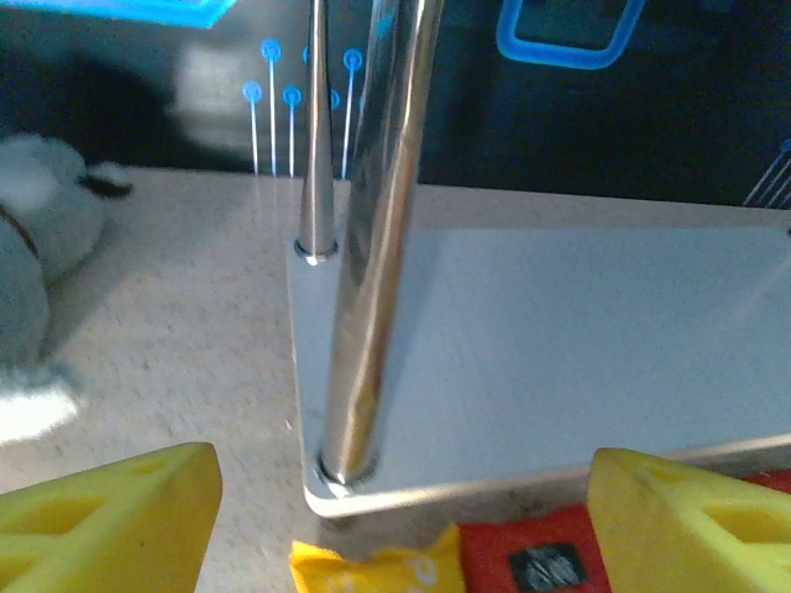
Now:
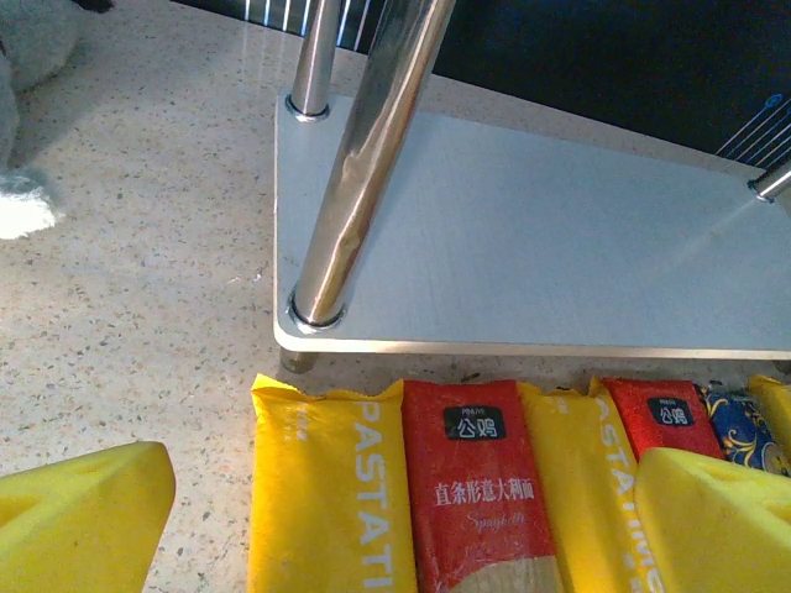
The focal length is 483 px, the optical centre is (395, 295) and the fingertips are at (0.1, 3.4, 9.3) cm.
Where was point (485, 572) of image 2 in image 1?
out of view
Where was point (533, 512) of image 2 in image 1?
out of view
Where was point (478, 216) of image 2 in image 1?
[507, 326]
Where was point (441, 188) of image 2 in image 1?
[463, 303]
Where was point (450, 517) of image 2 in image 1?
out of view
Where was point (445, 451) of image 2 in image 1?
out of view
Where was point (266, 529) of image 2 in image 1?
out of view
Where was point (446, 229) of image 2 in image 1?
[475, 346]
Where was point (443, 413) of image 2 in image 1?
[507, 560]
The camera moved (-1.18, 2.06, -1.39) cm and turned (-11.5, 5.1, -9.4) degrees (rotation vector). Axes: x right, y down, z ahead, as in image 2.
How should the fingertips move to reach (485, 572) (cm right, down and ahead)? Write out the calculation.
Same point in image 1: out of view, so can't triangulate
Depth by eye ~ 24.5 cm
Right of the camera ~ 4.6 cm
Down from the camera ~ 14.2 cm
From the fingertips = (right, down, depth) - fingertips = (4.6, 14.2, 24.5) - (0.1, 3.4, 9.3) = (4.5, 10.8, 15.2) cm
Would the fingertips close on that exact spot? no
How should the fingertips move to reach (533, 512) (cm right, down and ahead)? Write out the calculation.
Same point in image 1: out of view, so can't triangulate
Depth by eye ~ 27.1 cm
Right of the camera = (x - centre x) * depth / focal length = (533 - 395) * 27.1 / 483 = 7.7 cm
Down from the camera = (y - centre y) * depth / focal length = (512 - 295) * 27.1 / 483 = 12.2 cm
From the fingertips = (right, down, depth) - fingertips = (7.7, 12.2, 27.1) - (0.1, 3.4, 9.3) = (7.6, 8.8, 17.8) cm
Would the fingertips close on that exact spot? no
